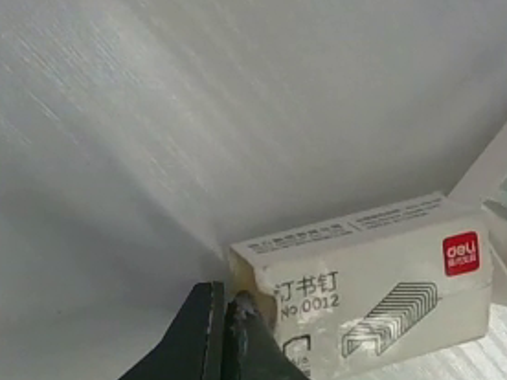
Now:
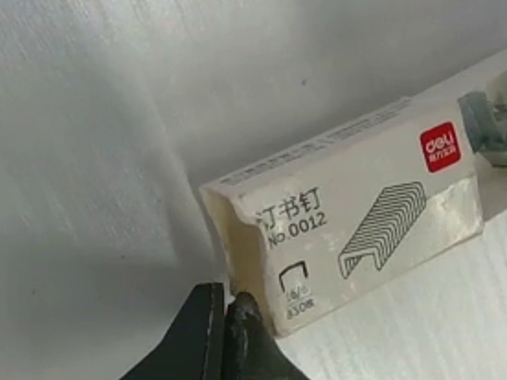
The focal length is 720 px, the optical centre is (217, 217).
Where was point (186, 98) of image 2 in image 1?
hidden
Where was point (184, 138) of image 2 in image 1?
hidden
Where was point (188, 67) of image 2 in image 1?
hidden
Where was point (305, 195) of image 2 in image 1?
moved
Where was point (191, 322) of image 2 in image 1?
on the gripper
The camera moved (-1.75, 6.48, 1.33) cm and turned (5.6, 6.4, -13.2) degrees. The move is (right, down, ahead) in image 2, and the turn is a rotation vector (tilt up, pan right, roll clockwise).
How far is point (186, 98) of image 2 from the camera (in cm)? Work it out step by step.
Match in image 1: hidden, so can't triangulate
Depth ≈ 13.8 cm
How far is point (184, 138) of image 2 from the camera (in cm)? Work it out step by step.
Match in image 1: hidden, so can't triangulate
Depth ≈ 14.0 cm
